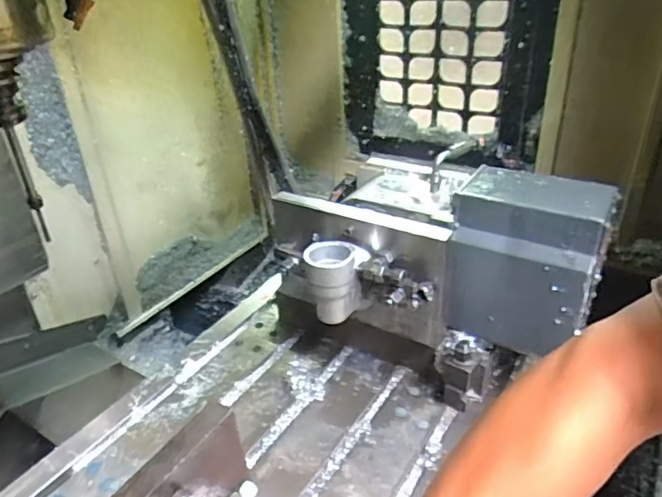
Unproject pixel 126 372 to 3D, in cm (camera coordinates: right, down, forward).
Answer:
(-55.5, 33.5, 141.7)

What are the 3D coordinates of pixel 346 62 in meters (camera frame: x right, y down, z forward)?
(0.047, -0.553, 1.556)

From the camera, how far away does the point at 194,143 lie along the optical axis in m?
1.616

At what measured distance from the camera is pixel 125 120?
1.396 meters

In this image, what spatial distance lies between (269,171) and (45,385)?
31.46 inches

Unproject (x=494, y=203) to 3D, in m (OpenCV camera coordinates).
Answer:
(0.221, -0.061, 0.716)

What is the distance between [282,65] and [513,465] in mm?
1601

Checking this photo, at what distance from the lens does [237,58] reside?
1.234m

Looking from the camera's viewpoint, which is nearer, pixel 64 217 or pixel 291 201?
pixel 291 201

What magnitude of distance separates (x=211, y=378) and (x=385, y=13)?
103.2cm

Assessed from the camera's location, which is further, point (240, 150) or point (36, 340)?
point (240, 150)

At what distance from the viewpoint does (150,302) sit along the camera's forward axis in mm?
1592

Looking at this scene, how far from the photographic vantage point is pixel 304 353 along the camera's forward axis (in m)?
0.949

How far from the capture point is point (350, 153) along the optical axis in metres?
1.775

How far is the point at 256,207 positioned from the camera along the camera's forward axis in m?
1.939

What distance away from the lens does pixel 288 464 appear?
761 mm

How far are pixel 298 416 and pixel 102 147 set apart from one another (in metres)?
0.917

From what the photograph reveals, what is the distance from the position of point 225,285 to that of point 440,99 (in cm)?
97.4

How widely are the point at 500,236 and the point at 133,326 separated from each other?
1.189m

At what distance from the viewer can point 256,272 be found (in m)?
1.962

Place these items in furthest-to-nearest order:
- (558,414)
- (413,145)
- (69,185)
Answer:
1. (413,145)
2. (69,185)
3. (558,414)

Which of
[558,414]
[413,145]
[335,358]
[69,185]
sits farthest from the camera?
[413,145]

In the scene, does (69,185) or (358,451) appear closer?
(358,451)
